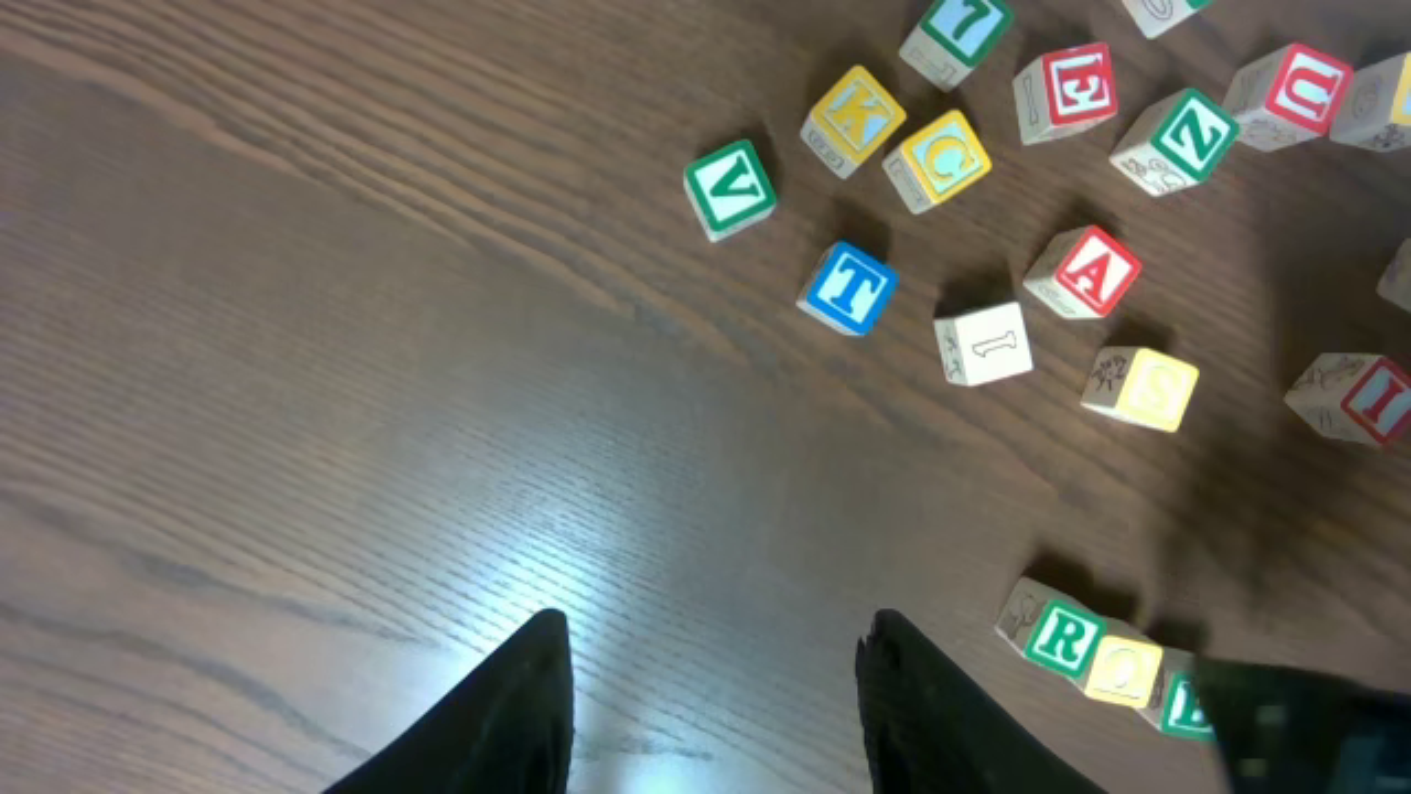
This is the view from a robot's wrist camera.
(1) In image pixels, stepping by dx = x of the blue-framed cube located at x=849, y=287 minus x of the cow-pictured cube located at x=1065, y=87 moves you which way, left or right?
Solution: left
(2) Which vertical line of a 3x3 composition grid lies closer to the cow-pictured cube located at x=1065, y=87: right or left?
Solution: right
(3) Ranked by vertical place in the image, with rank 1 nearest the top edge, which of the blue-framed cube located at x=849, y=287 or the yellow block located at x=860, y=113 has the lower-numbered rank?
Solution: the yellow block
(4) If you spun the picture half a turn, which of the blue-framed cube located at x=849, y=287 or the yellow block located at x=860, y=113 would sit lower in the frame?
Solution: the yellow block
